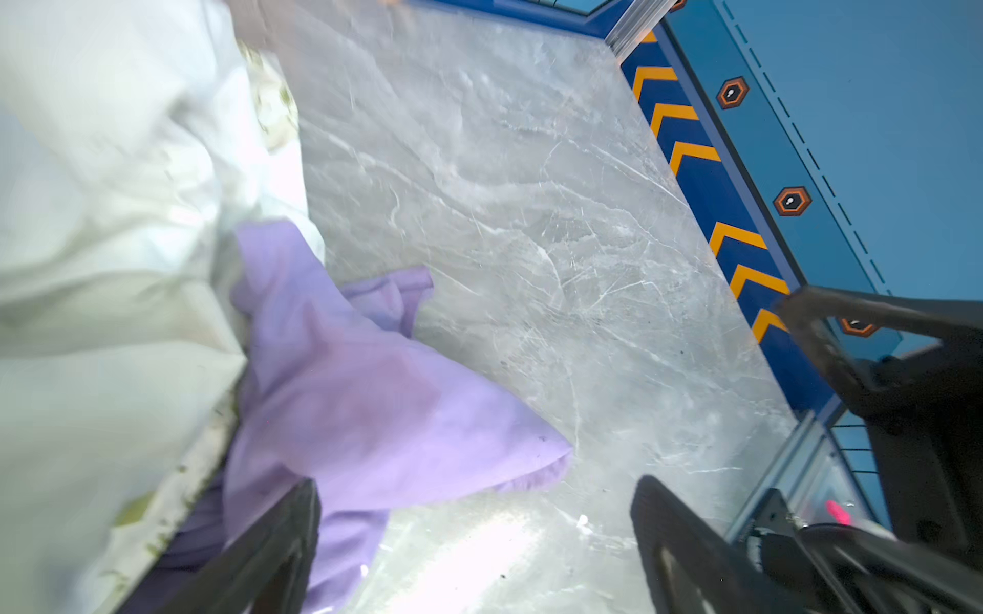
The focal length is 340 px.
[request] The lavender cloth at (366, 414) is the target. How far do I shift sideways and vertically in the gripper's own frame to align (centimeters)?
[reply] 5.9 cm left / 4.5 cm down
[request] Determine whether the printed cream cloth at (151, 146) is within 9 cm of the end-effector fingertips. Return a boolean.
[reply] false
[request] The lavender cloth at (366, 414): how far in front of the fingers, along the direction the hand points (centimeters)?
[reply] about 7.8 cm
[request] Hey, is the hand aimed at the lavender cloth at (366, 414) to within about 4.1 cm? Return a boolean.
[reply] false
